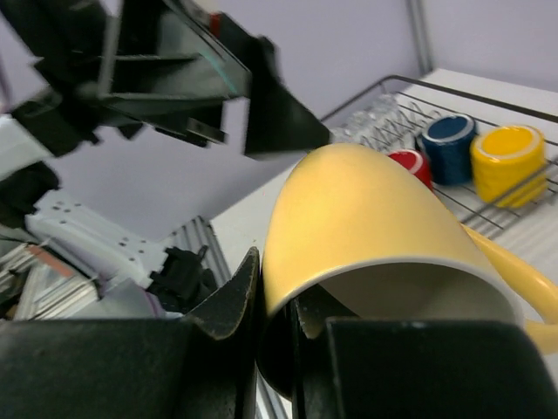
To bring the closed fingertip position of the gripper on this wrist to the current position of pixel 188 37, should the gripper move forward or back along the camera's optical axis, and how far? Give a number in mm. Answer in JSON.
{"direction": "forward", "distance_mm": 28}

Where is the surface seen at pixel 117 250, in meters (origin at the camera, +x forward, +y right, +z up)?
(0.512, -0.242, -0.060)

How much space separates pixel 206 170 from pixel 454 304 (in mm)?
764

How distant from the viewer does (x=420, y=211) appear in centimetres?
10.5

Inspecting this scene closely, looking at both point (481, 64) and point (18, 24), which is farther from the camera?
point (481, 64)

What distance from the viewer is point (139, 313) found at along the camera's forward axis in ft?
2.374

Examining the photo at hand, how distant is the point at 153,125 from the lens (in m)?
0.217

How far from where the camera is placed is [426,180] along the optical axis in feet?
1.657

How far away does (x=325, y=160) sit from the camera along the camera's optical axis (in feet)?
0.487

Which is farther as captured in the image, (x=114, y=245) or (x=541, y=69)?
(x=541, y=69)

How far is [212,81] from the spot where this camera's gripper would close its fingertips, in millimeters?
92

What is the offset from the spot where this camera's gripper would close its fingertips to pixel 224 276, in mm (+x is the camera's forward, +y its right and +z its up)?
(536, -105, -112)

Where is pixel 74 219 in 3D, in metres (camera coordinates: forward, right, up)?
(0.501, -0.301, -0.014)

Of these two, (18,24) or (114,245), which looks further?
(114,245)

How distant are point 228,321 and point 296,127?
198 millimetres

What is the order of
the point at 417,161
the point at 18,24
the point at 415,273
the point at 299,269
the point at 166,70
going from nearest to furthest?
the point at 299,269
the point at 415,273
the point at 166,70
the point at 18,24
the point at 417,161

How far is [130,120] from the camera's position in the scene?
0.283m

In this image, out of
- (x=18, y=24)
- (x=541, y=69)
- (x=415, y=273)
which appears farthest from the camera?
(x=541, y=69)

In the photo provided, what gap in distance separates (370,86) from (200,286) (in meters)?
0.663

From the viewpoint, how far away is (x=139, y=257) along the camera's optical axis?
52.2 cm

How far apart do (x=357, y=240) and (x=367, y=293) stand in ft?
0.215

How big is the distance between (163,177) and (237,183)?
0.186 metres

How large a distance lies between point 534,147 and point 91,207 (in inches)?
33.08

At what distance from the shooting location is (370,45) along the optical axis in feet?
2.753

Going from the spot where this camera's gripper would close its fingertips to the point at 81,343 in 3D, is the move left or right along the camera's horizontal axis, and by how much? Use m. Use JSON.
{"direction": "left", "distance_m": 0.017}

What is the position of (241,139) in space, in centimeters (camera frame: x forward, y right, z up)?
(83.3, -8.9, 17.3)

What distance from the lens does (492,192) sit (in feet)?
1.565
